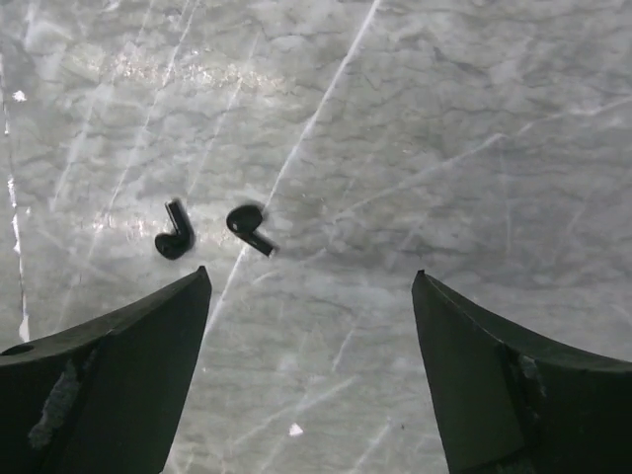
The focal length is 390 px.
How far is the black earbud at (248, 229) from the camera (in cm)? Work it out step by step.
True span ≈ 2.5 cm
Edges: (239, 206), (257, 249)
Span in pixels = √((257 − 239)² + (249 − 206)²) = 47 px
Distance = focal length × true span / span in pixels = 390 × 2.5 / 47 = 20.7 cm
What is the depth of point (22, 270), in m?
0.226
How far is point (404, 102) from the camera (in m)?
0.189
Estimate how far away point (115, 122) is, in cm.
20.0
